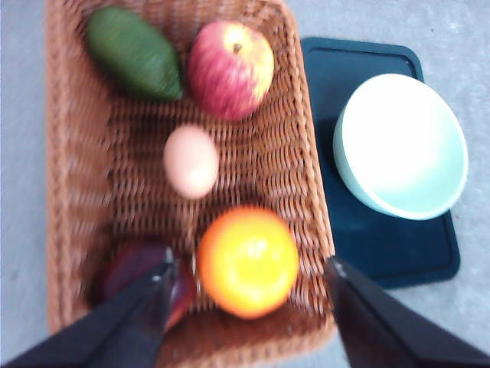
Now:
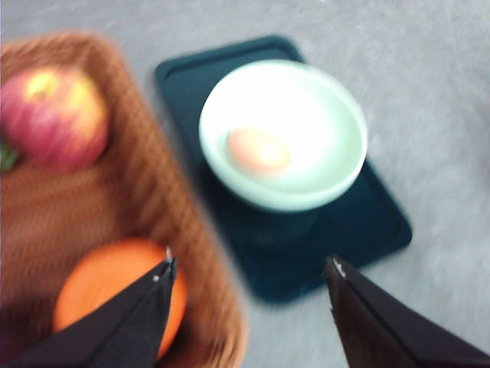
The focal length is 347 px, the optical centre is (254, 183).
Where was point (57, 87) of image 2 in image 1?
[253, 48]
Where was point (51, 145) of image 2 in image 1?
[233, 99]
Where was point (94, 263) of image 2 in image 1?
[248, 215]
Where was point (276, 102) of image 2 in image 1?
[395, 115]
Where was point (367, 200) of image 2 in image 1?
[433, 226]
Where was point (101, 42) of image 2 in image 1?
[287, 11]
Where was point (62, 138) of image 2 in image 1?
[244, 96]
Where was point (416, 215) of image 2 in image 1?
[464, 252]
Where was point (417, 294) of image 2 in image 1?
[445, 315]
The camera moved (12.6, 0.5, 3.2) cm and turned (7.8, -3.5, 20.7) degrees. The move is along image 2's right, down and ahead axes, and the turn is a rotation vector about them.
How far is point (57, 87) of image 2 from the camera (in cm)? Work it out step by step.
Match in image 1: (253, 48)
Lens distortion: small
Corrected for the turn = (253, 48) rotated by (-7.8, 3.5, -20.7) degrees = (236, 104)
Parallax in x = 236 - 57 = 179 px
Pixels from centre = 236 - 254 = -18 px
Depth = (focal length * move right - pixels from centre * move ahead) / parallax = (347 * 12.6 - (-18) * 3.2) / 179 = (4372.2 - (-57.6)) / 179 = 4429.8 / 179 = 24.7 cm
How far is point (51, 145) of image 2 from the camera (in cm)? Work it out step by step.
Match in image 1: (233, 99)
Lens distortion: small
Corrected for the turn = (233, 99) rotated by (-7.8, 3.5, -20.7) degrees = (235, 156)
Parallax in x = 235 - 51 = 184 px
Pixels from centre = 235 - 254 = -19 px
Depth = (focal length * move right - pixels from centre * move ahead) / parallax = (347 * 12.6 - (-19) * 3.2) / 184 = (4372.2 - (-60.8)) / 184 = 4433 / 184 = 24.1 cm
